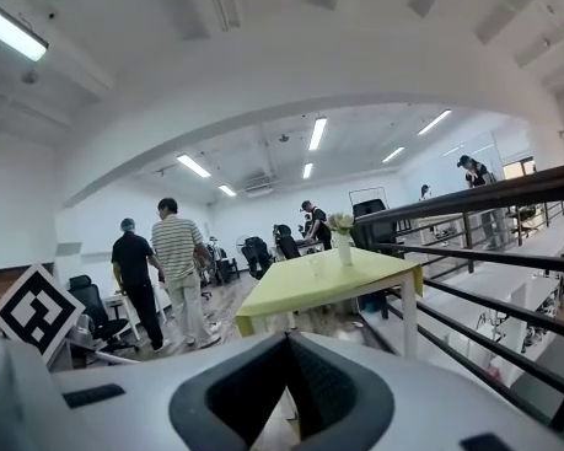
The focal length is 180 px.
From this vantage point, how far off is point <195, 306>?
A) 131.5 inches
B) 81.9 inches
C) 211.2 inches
B) 81.9 inches
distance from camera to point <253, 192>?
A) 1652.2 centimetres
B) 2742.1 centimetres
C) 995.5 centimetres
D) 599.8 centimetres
D) 599.8 centimetres
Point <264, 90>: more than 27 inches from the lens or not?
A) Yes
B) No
A) Yes
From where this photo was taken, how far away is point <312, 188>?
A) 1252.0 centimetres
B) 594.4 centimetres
B) 594.4 centimetres
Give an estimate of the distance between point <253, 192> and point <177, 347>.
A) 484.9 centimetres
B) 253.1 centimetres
A) 484.9 centimetres
